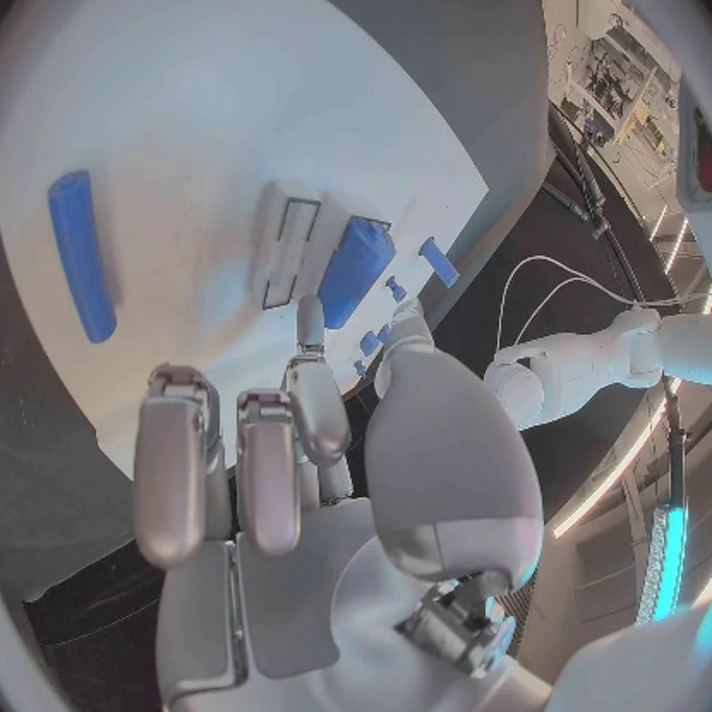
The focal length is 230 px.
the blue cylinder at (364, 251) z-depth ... 11.7 cm
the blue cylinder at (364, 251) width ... 2.7 cm
